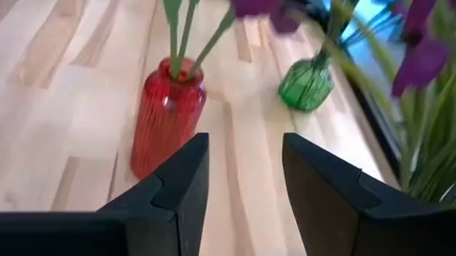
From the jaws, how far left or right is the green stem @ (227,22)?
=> left by 0.9 centimeters
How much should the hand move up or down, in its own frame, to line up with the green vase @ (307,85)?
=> down by 8.5 centimeters
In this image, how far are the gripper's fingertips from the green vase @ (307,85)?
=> 35.1 centimeters
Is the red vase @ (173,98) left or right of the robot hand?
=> left
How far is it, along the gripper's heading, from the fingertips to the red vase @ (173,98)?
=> 13.0 centimeters
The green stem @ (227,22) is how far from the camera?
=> 18.9 centimeters
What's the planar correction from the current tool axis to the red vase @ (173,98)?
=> left by 5.0 centimeters, down by 3.1 centimeters
